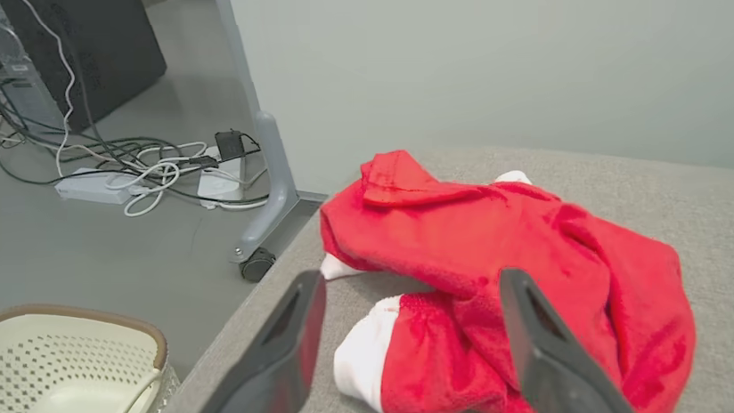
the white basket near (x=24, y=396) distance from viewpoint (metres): 0.62
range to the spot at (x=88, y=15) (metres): 1.27
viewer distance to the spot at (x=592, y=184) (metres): 0.32
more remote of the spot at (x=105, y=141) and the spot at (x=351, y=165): spot at (x=105, y=141)
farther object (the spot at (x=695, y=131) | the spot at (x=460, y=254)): spot at (x=695, y=131)
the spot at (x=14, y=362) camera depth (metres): 0.61
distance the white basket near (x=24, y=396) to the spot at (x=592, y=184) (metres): 0.77
